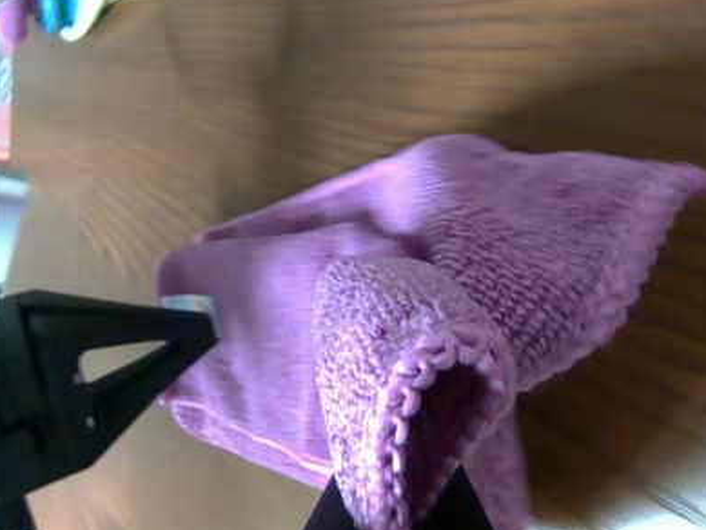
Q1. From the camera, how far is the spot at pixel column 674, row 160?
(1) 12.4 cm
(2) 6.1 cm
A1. (1) 12.4 cm

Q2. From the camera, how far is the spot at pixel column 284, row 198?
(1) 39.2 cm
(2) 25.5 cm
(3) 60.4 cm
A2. (2) 25.5 cm

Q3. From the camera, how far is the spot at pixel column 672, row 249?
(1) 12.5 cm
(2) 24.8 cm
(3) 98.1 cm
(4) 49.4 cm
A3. (1) 12.5 cm

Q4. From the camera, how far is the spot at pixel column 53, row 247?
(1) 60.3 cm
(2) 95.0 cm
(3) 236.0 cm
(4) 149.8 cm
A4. (1) 60.3 cm

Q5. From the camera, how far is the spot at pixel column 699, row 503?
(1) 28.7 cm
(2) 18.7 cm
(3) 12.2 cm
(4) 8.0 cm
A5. (3) 12.2 cm

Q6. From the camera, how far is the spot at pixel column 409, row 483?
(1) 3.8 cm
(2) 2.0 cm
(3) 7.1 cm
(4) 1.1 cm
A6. (3) 7.1 cm

